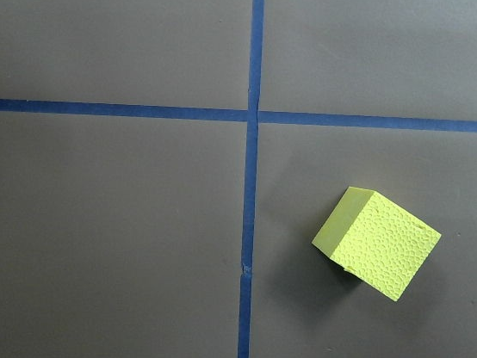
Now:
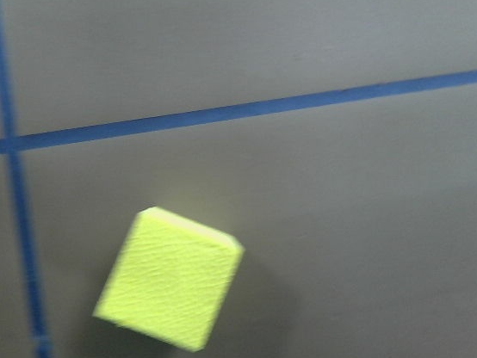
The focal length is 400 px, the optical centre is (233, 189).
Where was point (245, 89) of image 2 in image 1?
[440, 106]
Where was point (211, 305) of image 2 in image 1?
[413, 270]
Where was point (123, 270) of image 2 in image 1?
[356, 231]
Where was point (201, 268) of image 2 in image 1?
[411, 240]
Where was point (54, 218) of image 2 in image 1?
[274, 180]
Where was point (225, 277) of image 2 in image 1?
[427, 251]
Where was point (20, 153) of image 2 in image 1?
[257, 124]
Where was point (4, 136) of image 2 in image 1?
[248, 108]
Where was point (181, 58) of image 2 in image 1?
[395, 71]
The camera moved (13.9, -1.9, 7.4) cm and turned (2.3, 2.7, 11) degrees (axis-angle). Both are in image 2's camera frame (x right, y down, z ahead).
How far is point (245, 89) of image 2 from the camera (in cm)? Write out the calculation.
Match in image 1: (440, 106)
Lens distortion: small
Without the rotation = (440, 106) rotated by (-2.3, -2.7, -11) degrees = (398, 89)
Shift in x = 398 - 245 = 153 px
Pixels from centre = 398 - 233 = 165 px
Depth = (focal length * move right - pixels from centre * move ahead) / shift = (400 * 13.9 - 165 * 7.4) / 153 = (5560 - 1221) / 153 = 4339 / 153 = 28.4 cm
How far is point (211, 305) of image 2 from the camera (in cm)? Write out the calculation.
Match in image 1: (413, 270)
Lens distortion: small
Without the rotation = (413, 270) rotated by (-2.3, -2.7, -11) degrees = (405, 251)
Shift in x = 405 - 211 = 194 px
Pixels from centre = 405 - 233 = 172 px
Depth = (focal length * move right - pixels from centre * move ahead) / shift = (400 * 13.9 - 172 * 7.4) / 194 = (5560 - 1272.8) / 194 = 4287.2 / 194 = 22.1 cm
